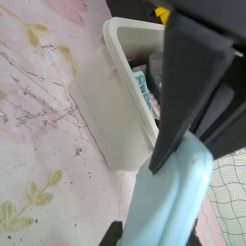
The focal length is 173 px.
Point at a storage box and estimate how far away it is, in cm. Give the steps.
Pixel: (113, 105)
Opposite edges: (110, 168), (118, 17)
Size in the image = √((118 − 110)² + (168 − 17)²) = 151 px
True size ≈ 22.2 cm
Depth = focal length × true size / size in the image = 173 × 22.2 / 151 = 25.4 cm
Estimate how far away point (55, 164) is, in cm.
25.5
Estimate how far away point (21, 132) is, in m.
0.230
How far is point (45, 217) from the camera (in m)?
0.228
